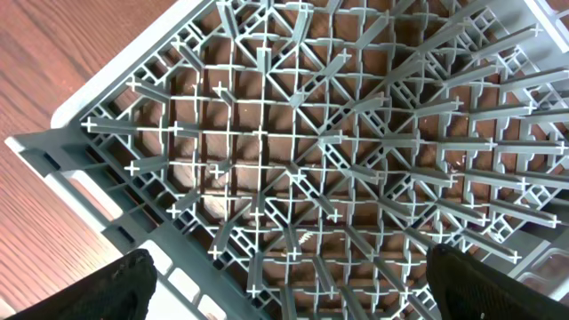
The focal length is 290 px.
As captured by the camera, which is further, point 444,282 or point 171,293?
point 171,293

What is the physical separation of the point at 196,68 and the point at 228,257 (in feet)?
0.616

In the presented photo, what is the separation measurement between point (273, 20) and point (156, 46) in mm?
112

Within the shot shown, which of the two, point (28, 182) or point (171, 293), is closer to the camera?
point (171, 293)

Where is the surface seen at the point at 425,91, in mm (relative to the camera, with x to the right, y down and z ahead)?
(141, -70, 293)

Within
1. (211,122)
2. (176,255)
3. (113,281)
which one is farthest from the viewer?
(211,122)

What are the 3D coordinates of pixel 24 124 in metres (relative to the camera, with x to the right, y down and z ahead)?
(-0.247, -0.033, 0.269)

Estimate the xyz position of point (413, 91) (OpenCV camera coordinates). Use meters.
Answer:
(0.129, -0.070, 0.291)

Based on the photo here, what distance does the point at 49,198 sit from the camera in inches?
10.93

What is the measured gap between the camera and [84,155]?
247mm

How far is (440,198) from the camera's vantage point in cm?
29.7

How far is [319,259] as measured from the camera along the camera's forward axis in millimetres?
289

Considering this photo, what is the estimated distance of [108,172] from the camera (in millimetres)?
260

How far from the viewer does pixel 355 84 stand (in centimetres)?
28.8

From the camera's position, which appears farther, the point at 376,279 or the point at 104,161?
the point at 376,279

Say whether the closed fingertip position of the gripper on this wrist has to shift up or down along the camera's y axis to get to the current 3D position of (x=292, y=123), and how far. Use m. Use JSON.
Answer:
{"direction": "up", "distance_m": 0.071}

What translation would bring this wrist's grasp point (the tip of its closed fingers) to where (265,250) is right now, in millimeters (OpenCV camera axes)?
(-21, 58, 198)

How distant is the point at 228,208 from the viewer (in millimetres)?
292

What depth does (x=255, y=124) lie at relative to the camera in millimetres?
288

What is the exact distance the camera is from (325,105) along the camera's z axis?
11.10 inches

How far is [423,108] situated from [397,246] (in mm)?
147

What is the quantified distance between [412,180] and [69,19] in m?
0.363

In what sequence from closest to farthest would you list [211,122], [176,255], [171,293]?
[171,293] < [176,255] < [211,122]

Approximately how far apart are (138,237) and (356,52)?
0.257 metres

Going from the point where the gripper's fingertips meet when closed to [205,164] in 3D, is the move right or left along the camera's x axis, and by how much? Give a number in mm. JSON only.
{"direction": "left", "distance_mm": 78}

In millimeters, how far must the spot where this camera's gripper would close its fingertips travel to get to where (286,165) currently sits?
197

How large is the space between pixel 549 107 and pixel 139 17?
42.1 cm
